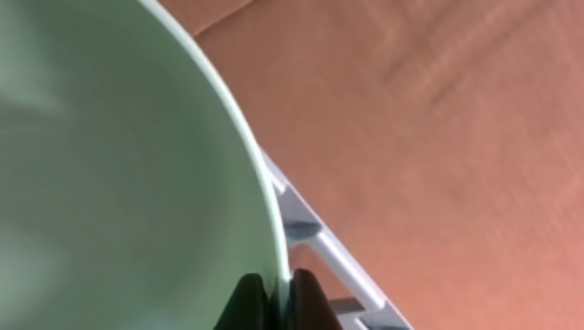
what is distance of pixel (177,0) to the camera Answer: approx. 30.9 centimeters
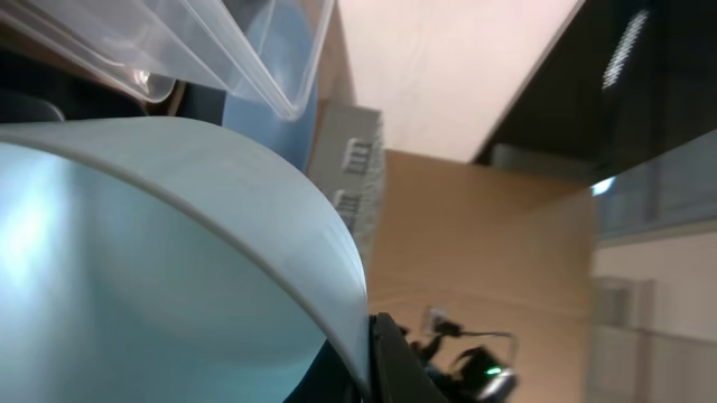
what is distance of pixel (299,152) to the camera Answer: approx. 41.3 centimeters
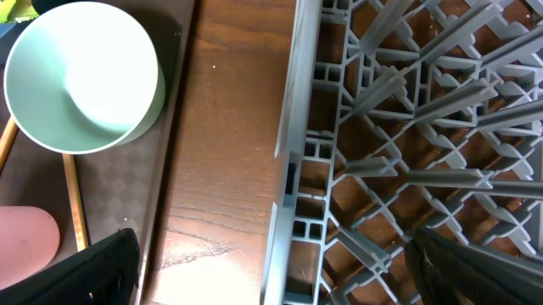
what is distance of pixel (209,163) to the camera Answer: approx. 25.1 centimeters
